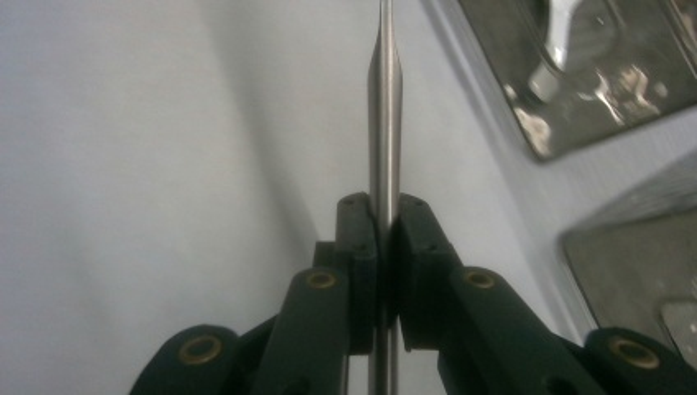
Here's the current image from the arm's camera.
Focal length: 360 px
Distance from camera to point <406, 27> minus distance to point <48, 305>: what is it in m? around 0.082 m
